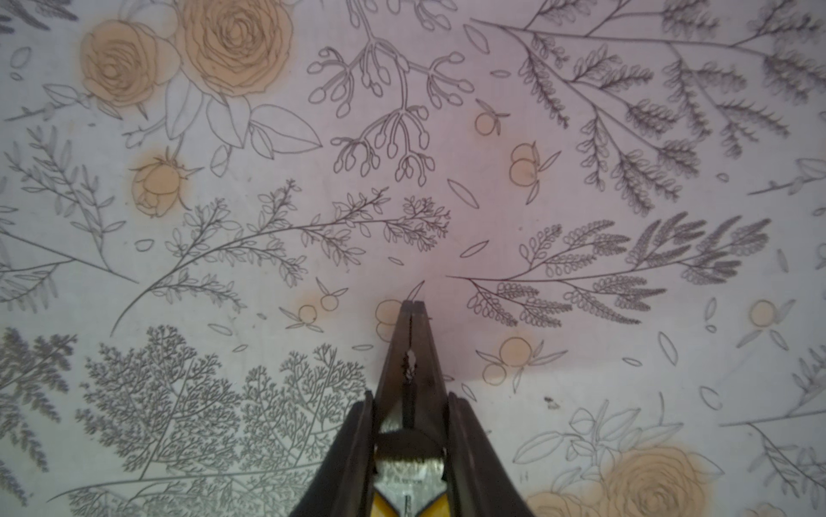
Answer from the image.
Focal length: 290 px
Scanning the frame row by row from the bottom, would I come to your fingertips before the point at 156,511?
No

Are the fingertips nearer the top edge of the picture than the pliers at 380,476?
Yes

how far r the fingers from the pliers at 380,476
About 17 mm

